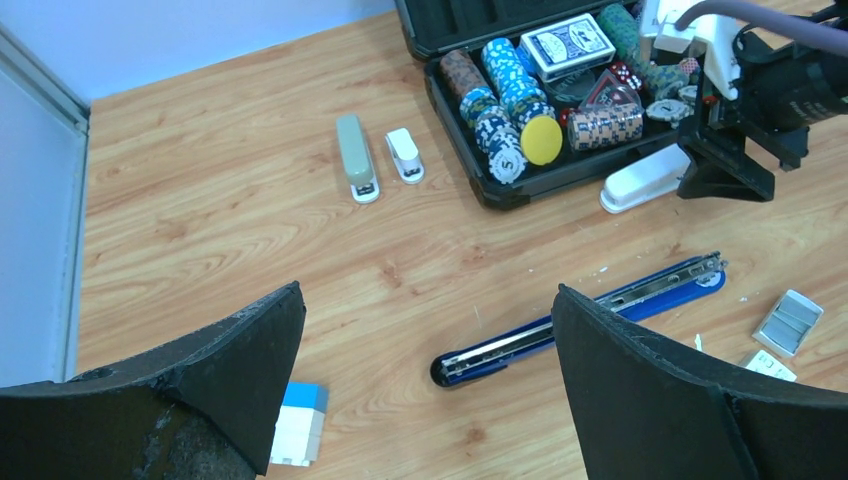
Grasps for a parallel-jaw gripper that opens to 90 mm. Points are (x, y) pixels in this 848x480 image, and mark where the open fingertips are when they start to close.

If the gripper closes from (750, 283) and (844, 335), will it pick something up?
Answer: Yes

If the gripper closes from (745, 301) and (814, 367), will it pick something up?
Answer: Yes

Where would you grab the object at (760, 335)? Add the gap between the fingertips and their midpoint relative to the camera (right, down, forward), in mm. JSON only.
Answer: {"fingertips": [[753, 305], [814, 346]], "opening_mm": 53, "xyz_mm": [310, 72, 376]}

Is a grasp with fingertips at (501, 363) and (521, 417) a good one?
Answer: No

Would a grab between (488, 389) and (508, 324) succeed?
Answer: Yes

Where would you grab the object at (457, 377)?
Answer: [[480, 335], [500, 384]]

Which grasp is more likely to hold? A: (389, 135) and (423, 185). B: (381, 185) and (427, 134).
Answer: A

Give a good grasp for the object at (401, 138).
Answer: [[386, 167], [423, 152]]

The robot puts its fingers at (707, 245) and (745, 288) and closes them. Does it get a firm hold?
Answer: No

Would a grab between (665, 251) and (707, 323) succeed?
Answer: Yes

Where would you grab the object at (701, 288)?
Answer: [[640, 270], [683, 323]]

